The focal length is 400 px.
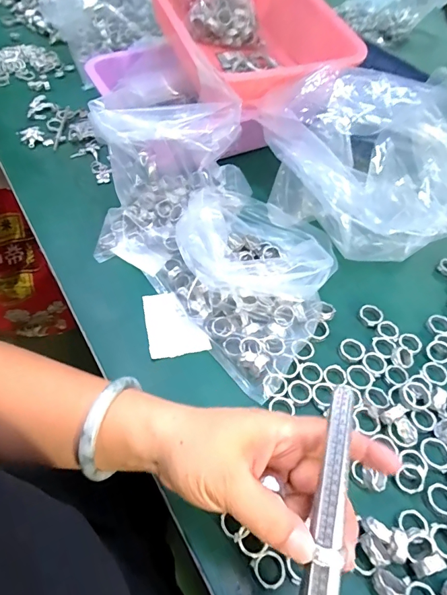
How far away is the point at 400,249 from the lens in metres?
0.45

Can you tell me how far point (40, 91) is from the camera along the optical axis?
0.61 m

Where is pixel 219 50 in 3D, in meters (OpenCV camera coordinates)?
(-0.007, -0.367, 0.582)

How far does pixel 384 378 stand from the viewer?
1.222 ft

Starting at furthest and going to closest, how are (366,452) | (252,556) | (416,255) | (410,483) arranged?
(416,255)
(410,483)
(252,556)
(366,452)

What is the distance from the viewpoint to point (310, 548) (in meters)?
0.21

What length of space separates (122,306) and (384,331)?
10.13 inches

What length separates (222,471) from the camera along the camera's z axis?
0.728 feet

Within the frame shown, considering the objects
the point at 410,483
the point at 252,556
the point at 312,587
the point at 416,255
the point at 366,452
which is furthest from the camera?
the point at 416,255

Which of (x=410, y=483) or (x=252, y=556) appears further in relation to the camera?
(x=410, y=483)

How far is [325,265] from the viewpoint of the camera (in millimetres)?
351

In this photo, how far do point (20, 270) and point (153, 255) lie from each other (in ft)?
2.27

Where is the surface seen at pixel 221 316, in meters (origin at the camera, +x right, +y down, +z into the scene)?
(-0.003, 0.018, 0.376)

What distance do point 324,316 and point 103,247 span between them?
0.24 metres

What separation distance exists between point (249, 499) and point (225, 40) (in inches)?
23.80

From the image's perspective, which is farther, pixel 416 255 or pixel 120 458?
pixel 416 255

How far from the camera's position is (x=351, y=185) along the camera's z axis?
0.41 metres

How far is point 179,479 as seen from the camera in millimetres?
227

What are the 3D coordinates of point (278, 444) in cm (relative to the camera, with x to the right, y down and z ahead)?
(3.1, 8.4, 23.6)

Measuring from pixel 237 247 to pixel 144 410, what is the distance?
0.632 feet

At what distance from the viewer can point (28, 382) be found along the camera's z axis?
0.26m

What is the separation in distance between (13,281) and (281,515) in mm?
964

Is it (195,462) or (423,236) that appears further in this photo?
(423,236)
